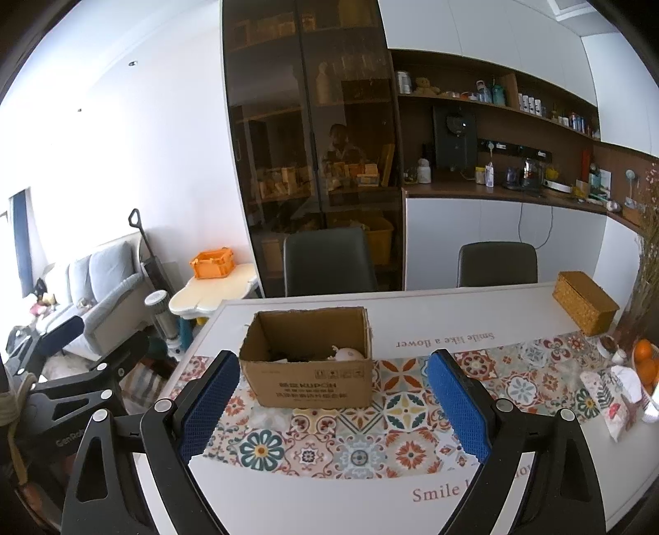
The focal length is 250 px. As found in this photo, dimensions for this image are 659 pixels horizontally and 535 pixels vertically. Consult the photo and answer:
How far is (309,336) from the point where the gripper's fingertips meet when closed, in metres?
0.441

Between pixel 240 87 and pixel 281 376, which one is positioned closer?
pixel 281 376

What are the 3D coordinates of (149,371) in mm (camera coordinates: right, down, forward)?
(-534, 256, 564)

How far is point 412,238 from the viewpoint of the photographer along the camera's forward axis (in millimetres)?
1189

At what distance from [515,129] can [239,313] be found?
1925mm

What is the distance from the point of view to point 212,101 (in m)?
1.264

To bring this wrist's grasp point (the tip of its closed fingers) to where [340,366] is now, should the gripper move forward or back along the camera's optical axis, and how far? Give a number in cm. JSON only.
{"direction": "forward", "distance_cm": 26.8}

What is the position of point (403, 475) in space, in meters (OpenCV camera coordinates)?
(0.119, 0.325, 0.327)

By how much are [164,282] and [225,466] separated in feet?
6.069

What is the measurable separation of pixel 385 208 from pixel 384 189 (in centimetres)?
14.1

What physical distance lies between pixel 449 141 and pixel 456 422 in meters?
1.588

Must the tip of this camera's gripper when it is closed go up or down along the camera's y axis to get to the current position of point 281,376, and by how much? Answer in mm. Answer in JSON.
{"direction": "down", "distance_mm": 127}

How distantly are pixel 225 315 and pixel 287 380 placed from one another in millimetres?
490

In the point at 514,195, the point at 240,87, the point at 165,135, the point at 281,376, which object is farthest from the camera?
the point at 165,135

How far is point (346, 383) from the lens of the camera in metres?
0.421

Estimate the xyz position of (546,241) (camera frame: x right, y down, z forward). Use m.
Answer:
(1.222, -0.239, 1.063)

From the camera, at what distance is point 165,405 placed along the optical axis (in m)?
0.070

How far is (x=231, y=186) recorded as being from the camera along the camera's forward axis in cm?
156.5

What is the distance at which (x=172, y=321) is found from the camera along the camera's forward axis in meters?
1.527

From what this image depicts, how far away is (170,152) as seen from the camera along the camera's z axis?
1437mm

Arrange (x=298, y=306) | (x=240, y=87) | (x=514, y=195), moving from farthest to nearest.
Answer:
1. (x=514, y=195)
2. (x=240, y=87)
3. (x=298, y=306)

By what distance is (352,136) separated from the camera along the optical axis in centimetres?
112.0

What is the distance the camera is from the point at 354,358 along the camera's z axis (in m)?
0.522

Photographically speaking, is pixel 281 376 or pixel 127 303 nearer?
pixel 281 376

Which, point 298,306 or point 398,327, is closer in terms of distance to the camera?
point 398,327

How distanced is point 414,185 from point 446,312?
77.2cm

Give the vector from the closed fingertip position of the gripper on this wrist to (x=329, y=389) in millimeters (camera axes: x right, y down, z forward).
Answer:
(-8, 154, 301)
